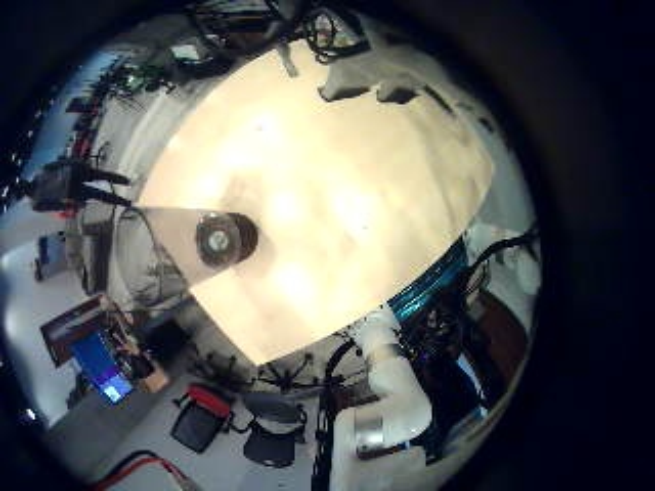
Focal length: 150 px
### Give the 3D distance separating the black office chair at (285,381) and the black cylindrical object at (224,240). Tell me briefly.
Looks like 62.7 in.

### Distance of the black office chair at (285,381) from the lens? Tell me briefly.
51.6 in, roughly.

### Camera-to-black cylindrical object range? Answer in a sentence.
The camera is 8.8 in from the black cylindrical object.

